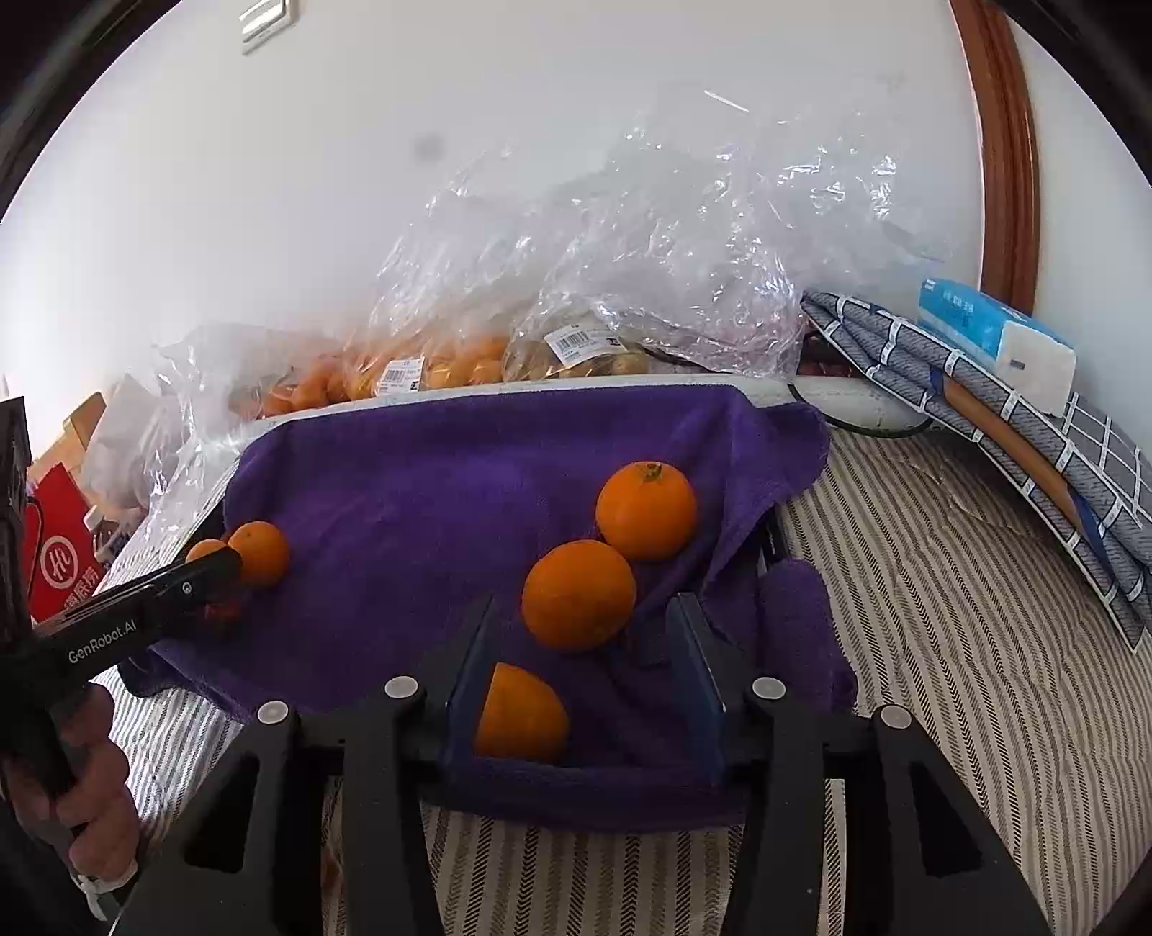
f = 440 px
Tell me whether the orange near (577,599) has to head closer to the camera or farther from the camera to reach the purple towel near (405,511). Farther
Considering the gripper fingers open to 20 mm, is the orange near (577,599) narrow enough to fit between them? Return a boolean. False
